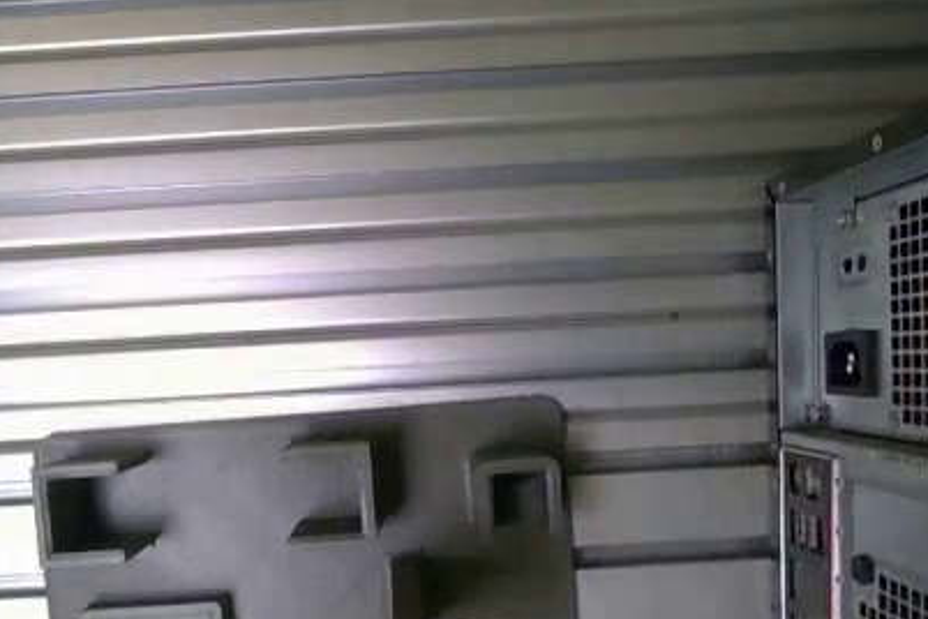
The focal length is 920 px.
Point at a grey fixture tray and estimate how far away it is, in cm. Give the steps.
Position in the image: (236, 567)
Endpoints: (52, 610), (572, 563)
Size in the image = sqrt((572 - 52)^2 + (610 - 563)^2) = 522 px
Physical size ≈ 21.6 cm
Depth = focal length * physical size / size in the image = 920 * 21.6 / 522 = 38.1 cm
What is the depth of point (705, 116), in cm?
36.7
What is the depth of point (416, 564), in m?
0.37
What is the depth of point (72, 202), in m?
0.38
